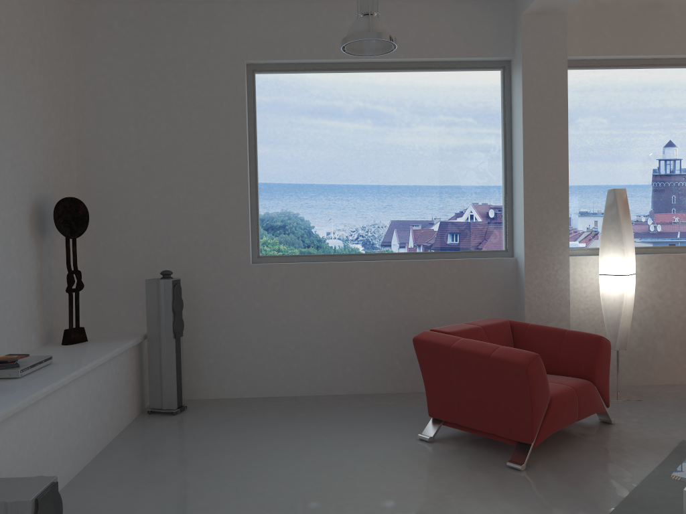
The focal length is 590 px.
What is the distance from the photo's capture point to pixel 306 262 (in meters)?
5.37

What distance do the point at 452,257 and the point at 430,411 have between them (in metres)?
1.73

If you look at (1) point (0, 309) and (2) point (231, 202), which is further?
(2) point (231, 202)

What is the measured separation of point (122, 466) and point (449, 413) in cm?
217

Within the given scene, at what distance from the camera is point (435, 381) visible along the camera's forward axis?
4.14m

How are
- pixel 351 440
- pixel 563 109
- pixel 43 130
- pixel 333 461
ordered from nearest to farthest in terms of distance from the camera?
pixel 333 461
pixel 351 440
pixel 43 130
pixel 563 109

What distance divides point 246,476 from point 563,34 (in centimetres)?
437

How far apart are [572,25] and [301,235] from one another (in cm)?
308

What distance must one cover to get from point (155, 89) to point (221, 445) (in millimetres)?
3101

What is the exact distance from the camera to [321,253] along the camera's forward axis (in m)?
5.45

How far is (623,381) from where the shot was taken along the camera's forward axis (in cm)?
545

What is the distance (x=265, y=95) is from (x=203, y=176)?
930 mm

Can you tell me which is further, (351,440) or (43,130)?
(43,130)

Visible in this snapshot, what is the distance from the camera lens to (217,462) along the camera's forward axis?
381 cm

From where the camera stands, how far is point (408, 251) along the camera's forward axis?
5474 millimetres

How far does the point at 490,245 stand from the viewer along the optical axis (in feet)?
18.0

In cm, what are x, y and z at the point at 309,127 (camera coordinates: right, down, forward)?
(-31, -118, 541)

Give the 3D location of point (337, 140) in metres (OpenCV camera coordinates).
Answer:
(-0.05, -1.06, 5.42)

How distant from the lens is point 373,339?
5.36m

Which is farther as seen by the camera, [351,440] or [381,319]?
[381,319]

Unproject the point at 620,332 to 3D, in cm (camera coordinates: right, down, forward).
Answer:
(234, 64, 501)

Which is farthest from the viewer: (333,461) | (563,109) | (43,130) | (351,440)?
(563,109)

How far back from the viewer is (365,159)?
17.8 feet
